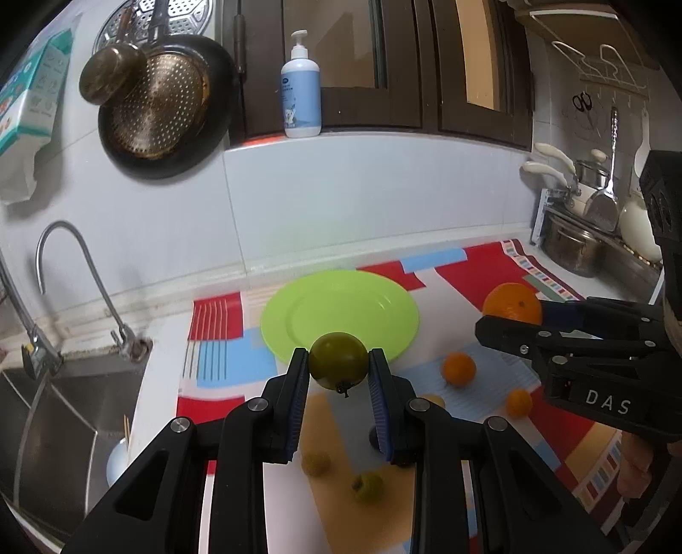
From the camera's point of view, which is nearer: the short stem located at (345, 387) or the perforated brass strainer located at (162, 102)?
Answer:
the short stem
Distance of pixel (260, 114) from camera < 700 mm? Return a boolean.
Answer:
true
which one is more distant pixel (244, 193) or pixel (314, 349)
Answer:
pixel (244, 193)
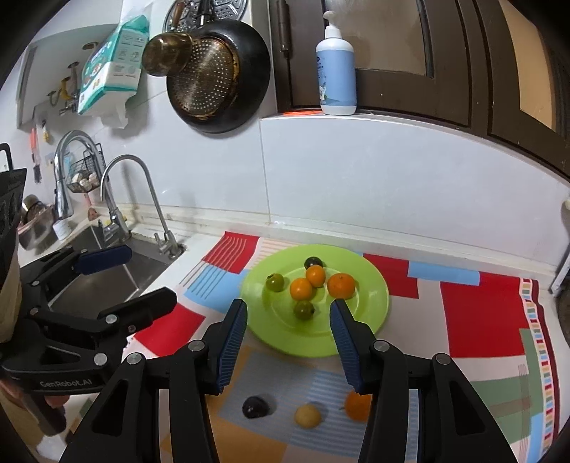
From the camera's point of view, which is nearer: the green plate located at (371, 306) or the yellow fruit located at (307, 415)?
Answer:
the yellow fruit
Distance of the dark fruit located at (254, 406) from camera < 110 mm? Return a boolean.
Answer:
false
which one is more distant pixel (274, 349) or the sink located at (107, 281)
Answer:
the sink located at (107, 281)
